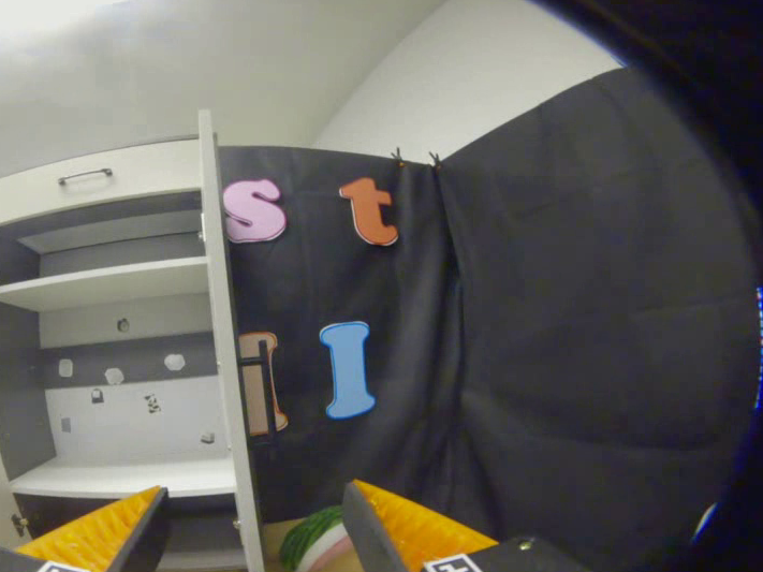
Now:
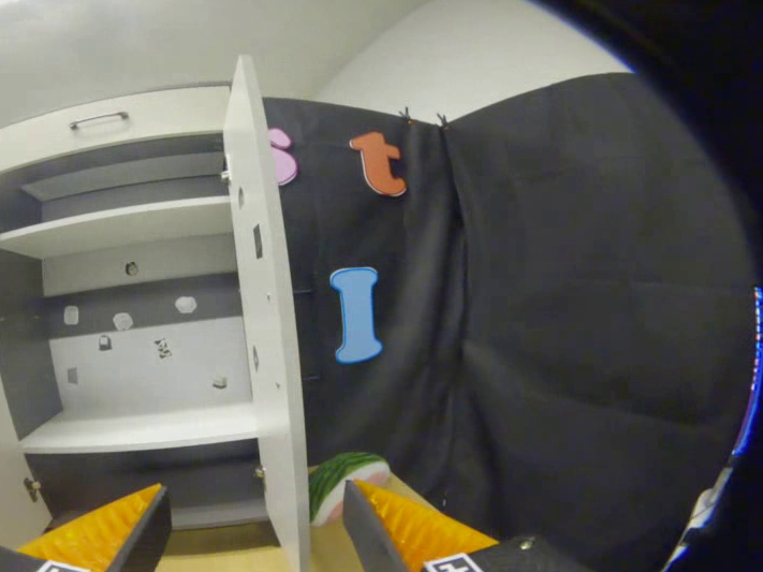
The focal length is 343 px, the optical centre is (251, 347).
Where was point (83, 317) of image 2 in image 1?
[76, 370]
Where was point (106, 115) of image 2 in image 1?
[92, 171]
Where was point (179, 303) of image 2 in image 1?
[168, 360]
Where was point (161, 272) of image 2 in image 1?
[151, 329]
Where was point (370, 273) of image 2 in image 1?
[361, 327]
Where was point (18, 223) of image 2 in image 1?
[13, 278]
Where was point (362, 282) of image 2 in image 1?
[352, 337]
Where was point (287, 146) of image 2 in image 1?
[275, 198]
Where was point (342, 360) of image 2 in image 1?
[334, 415]
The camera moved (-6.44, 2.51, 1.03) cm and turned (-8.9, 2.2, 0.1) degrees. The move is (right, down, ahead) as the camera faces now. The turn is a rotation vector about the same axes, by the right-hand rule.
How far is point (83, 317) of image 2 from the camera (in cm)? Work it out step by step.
Match in image 1: (76, 370)
Lens distortion: too large to triangulate
Depth by eye ≈ 79.5 cm
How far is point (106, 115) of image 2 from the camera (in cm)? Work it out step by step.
Match in image 1: (92, 171)
Lens distortion: too large to triangulate
Depth by eye ≈ 46.8 cm
